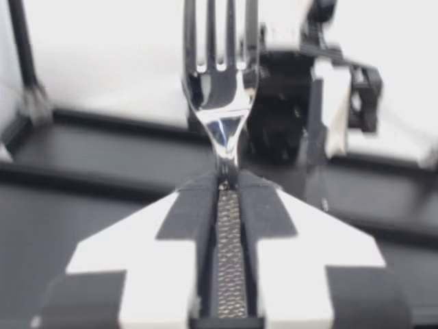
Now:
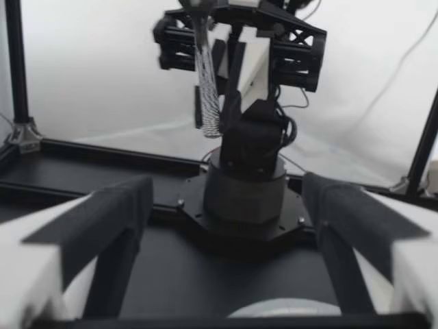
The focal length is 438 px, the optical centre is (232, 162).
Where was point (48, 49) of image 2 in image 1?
[53, 10]
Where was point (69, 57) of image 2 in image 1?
[76, 18]
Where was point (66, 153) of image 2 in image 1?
[79, 123]
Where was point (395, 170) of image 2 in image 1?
[425, 137]
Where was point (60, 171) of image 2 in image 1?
[75, 145]
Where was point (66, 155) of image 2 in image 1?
[80, 127]
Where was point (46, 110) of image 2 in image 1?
[56, 75]
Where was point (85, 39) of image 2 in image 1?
out of view
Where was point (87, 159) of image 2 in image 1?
[102, 130]
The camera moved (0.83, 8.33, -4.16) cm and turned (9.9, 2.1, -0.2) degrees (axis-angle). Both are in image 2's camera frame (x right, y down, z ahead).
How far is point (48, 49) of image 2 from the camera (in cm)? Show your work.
Match in image 1: (53, 10)
Lens distortion: small
With the camera's turn undone = (53, 10) rotated by (-9.9, -2.1, 0.2) degrees = (43, 88)
Disparity in y = 88 - 49 = 39 px
Pixels from centre = 88 - 162 = -74 px
Depth = (focal length × move down - pixels from centre × move ahead) / disparity = (438 × 8.33 - (-74) × (-4.16)) / 39 = (3648.54 - 307.84) / 39 = 3340.7 / 39 = 85.7 cm
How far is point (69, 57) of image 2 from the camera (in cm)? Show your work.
Match in image 1: (76, 18)
Lens distortion: small
With the camera's turn undone = (76, 18) rotated by (-9.9, -2.1, 0.2) degrees = (65, 96)
Disparity in y = 96 - 57 = 39 px
Pixels from centre = 96 - 162 = -66 px
Depth = (focal length × move down - pixels from centre × move ahead) / disparity = (438 × 8.33 - (-66) × (-4.16)) / 39 = (3648.54 - 274.56) / 39 = 3373.98 / 39 = 86.5 cm
